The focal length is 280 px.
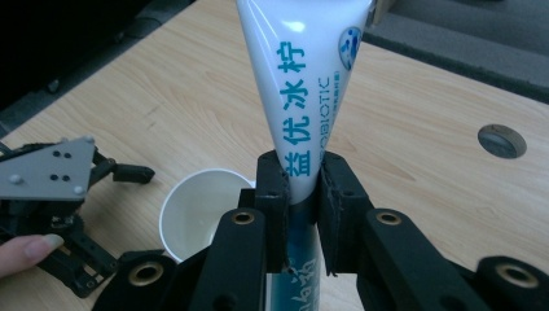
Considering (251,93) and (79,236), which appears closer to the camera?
(79,236)

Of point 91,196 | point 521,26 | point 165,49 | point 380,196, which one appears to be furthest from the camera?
point 521,26

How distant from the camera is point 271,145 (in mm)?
350

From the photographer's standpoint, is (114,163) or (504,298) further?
(114,163)

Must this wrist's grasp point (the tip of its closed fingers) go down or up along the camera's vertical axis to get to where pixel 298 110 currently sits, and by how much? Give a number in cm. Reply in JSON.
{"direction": "up", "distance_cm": 1.9}

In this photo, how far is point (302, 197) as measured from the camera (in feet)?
0.301

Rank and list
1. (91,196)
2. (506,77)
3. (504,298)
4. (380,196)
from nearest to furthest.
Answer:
(504,298) → (380,196) → (91,196) → (506,77)

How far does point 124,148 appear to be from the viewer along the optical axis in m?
0.368

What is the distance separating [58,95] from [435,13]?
1.921 metres

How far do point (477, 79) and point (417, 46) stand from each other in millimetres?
302

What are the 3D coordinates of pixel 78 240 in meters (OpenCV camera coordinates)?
(-0.166, 0.072, 0.236)

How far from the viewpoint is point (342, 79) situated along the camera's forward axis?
0.256 ft

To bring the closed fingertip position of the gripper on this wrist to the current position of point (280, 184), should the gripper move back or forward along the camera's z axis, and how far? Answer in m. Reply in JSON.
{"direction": "back", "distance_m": 0.031}

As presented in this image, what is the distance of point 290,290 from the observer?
3.91 inches

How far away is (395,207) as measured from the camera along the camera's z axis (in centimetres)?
29.4

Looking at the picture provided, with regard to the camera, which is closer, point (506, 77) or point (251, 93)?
point (251, 93)

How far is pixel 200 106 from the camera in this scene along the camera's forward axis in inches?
15.61

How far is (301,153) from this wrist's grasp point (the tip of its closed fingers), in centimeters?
2.8

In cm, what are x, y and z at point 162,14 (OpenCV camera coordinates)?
(-63.5, -79.9, 159.3)

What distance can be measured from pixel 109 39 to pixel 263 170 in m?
1.689

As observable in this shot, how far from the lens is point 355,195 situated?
0.247 feet

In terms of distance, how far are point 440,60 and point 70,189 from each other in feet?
4.822

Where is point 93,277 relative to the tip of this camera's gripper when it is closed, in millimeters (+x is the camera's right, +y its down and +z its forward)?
(-157, 95, 118)

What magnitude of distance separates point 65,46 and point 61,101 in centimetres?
113.0

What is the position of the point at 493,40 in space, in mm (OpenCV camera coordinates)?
(1027, -535, 1304)

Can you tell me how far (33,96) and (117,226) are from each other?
144.2cm

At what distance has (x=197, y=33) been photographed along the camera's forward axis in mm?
494
